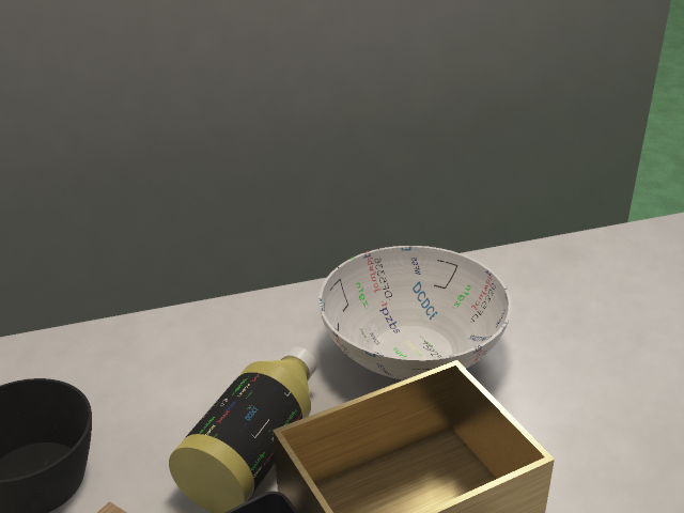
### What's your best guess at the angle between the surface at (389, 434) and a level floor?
Approximately 90°.

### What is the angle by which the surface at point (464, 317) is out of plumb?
Approximately 48°.

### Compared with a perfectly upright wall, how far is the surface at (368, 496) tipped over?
Approximately 90°.

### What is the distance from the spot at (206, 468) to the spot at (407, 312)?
Approximately 11 inches.

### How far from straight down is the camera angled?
Approximately 56°.

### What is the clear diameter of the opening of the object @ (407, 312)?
Approximately 7 inches.

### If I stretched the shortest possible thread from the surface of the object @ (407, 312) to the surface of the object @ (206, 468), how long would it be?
Approximately 1 inch.

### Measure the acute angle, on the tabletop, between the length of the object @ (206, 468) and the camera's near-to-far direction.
Approximately 26°.

